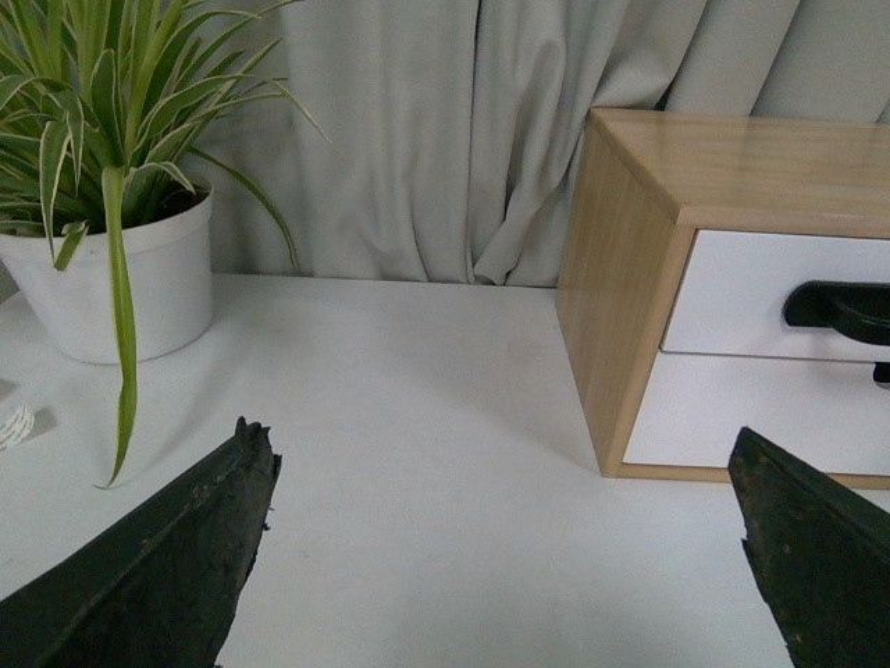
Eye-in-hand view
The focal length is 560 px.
[request] Is the gap between the fingertips and the drawer at (737,285) smaller than 200 millimetres? Reply YES or NO.
[reply] NO
[request] My fingers vs the potted striped plant at (113,266): how far apart, left to right (mm)?
[reply] Left: 228 millimetres
[request] How far from the camera would you say the potted striped plant at (113,266) is (mm)?
[reply] 362 millimetres
